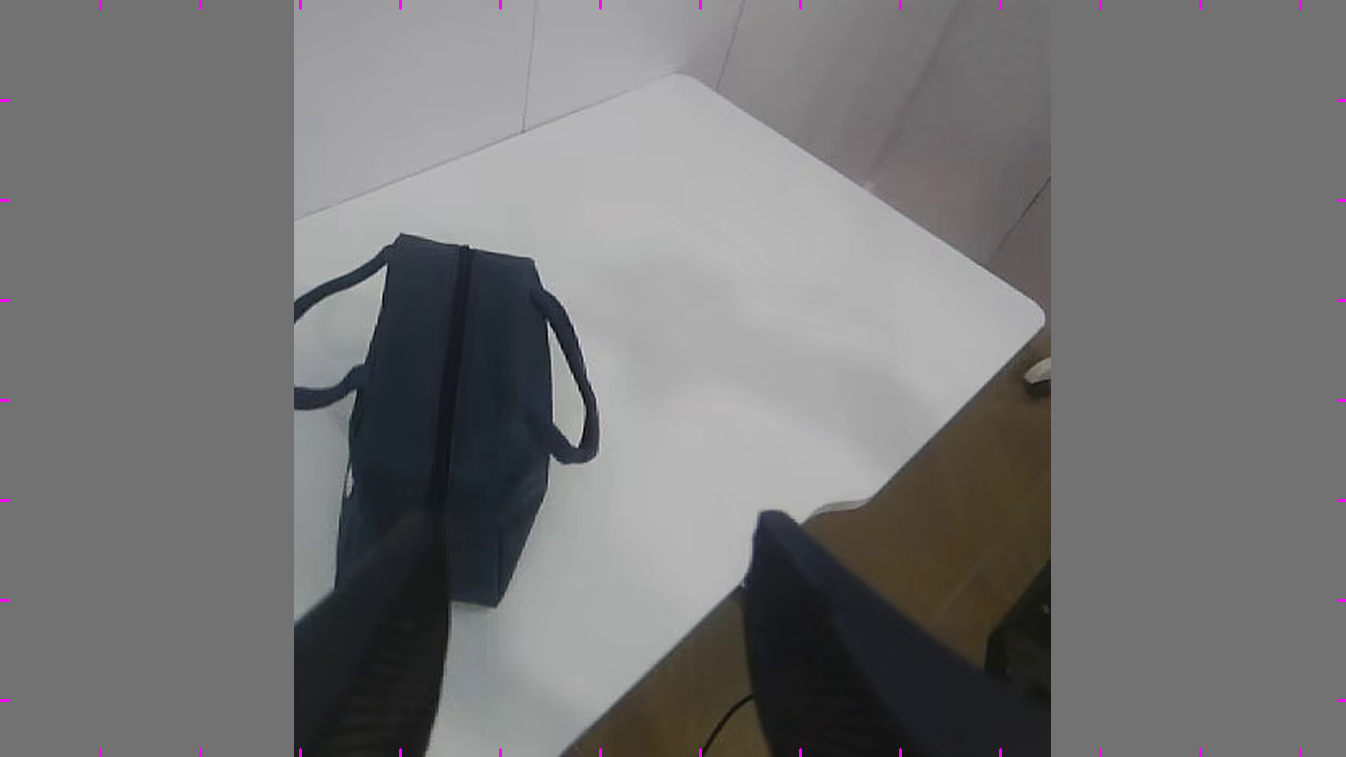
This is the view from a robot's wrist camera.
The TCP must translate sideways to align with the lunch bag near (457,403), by 8.3 cm left.
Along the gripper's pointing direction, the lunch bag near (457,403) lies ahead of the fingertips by 34.6 cm.
